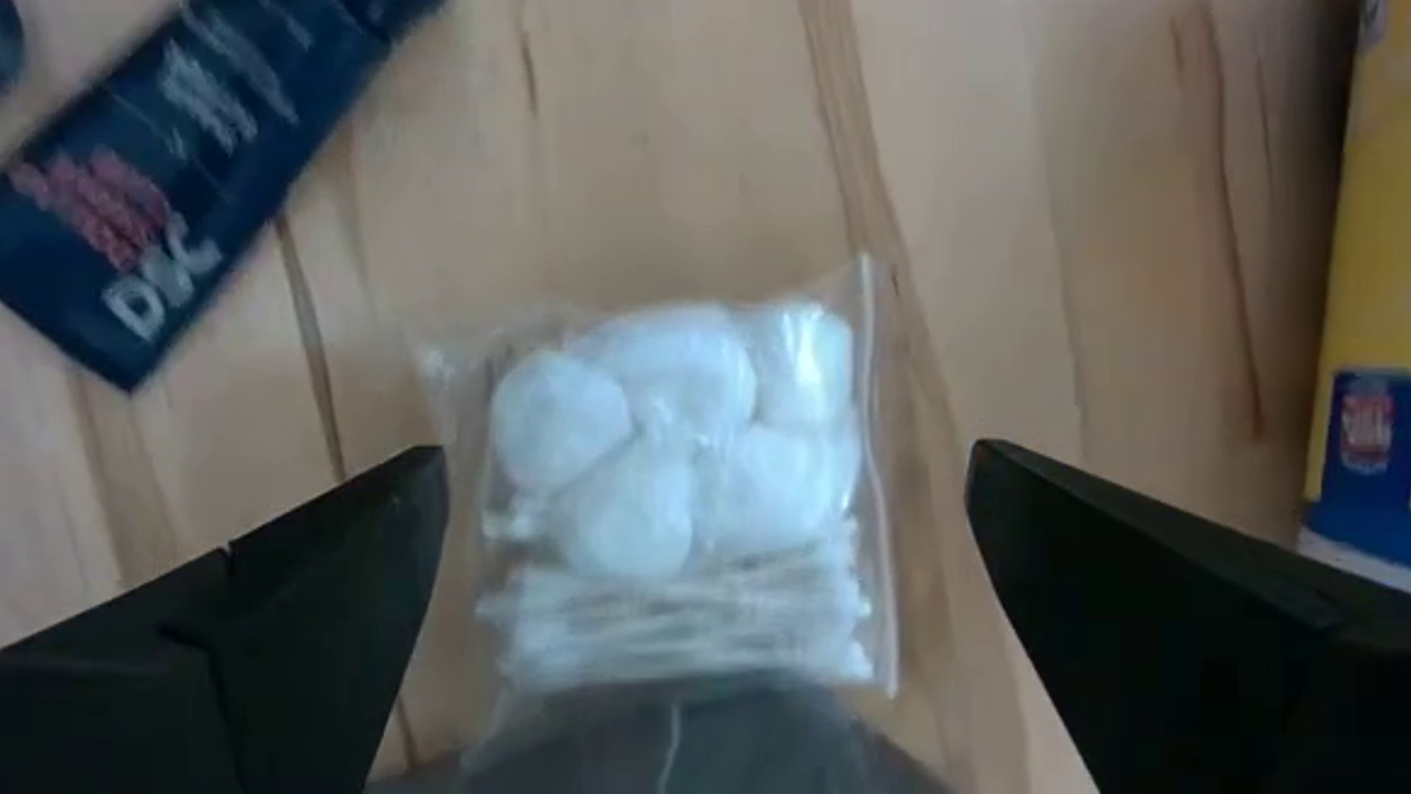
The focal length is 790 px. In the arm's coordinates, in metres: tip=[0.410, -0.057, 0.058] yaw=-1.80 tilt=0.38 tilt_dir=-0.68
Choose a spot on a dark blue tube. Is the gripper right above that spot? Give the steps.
Dark blue tube: at (183, 151)
Where the gripper would land: (667, 446)
Gap right in the image ≈ -0.088 m
Gap up in the image ≈ 0.053 m
Image right, in the arm's axes = (cos(yaw), sin(yaw)) = (cos(-1.80), sin(-1.80)) = (-0.227, -0.974)
Image up, in the arm's axes = (-sin(yaw), cos(yaw)) = (0.974, -0.227)
Move = gap right * image right + gap up * image up = -0.088 * (-0.227, -0.974) + 0.053 * (0.974, -0.227) = (0.072, 0.074) m
Target = tip + move = (0.410, -0.057) + (0.072, 0.074) = (0.482, 0.017) m
Length of the move = sqrt(0.072^2 + 0.074^2) = 0.103 m
Lined up (within 0.02 m)? 0.103 >= 0.02, so no
